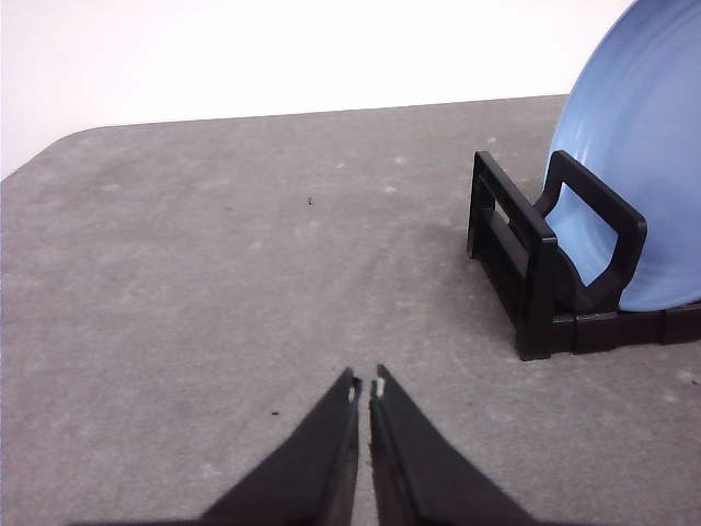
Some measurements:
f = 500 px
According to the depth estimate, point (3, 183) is 0.554 m from the camera.
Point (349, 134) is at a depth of 0.618 m.
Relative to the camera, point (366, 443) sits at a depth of 0.115 m.
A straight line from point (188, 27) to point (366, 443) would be 0.673 m long.
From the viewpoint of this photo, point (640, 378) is 0.265 m away.
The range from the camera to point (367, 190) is 0.481 m.
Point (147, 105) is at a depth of 0.695 m.
